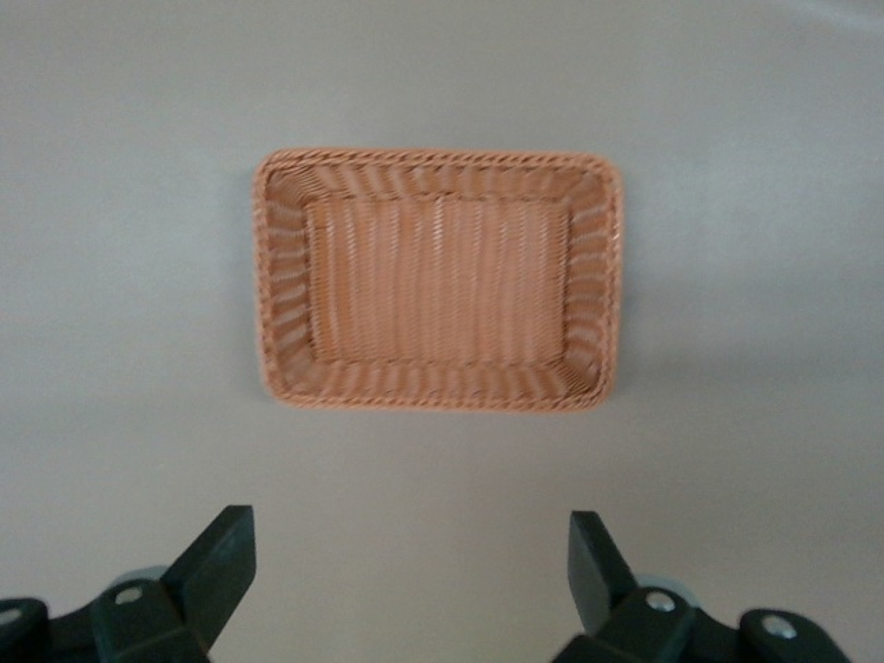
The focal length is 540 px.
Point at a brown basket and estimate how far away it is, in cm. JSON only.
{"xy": [439, 279], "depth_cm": 56.6}
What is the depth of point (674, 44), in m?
0.535
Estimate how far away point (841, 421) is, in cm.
59.4
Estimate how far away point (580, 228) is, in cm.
54.5
